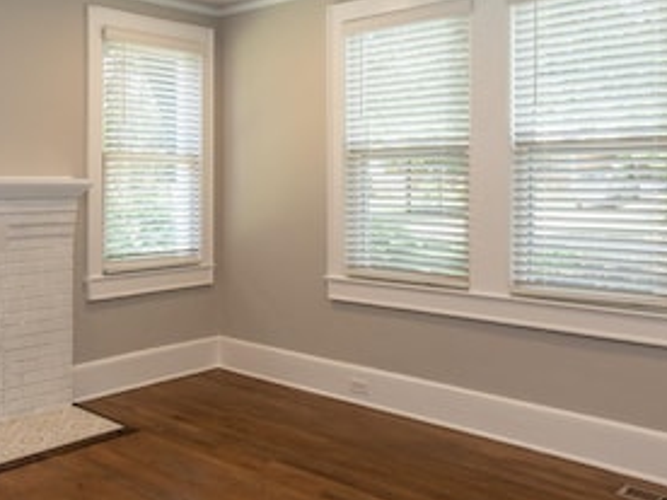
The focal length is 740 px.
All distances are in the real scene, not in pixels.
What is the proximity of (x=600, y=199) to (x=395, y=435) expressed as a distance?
62.1 inches

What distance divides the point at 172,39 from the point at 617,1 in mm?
2676

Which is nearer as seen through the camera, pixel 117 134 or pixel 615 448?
pixel 615 448

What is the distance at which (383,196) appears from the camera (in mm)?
4479

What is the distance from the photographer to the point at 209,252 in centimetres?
520

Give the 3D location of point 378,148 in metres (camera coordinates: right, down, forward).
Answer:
(0.25, -0.61, 4.46)

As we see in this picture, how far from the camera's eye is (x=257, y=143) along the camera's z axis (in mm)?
5032

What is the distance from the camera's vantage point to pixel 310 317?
4.85m

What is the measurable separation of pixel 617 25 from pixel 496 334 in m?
1.62

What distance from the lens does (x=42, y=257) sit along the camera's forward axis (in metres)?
4.07

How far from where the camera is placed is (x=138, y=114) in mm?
4662

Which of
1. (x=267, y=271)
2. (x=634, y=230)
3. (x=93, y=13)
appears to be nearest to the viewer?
(x=634, y=230)

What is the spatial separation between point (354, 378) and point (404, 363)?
37 cm

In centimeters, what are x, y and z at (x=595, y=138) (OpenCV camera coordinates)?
(120, -53, 367)

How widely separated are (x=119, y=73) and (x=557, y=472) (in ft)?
10.7

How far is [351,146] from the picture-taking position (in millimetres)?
4565

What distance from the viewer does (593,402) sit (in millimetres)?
3823

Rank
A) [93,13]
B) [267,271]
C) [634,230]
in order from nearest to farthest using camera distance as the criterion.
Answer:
[634,230], [93,13], [267,271]

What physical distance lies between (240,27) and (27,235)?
82.7 inches

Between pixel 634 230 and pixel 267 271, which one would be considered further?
pixel 267 271

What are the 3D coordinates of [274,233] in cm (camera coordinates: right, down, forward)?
(-42, -12, 501)

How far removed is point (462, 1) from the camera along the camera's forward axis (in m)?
4.02

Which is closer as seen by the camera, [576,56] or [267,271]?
[576,56]
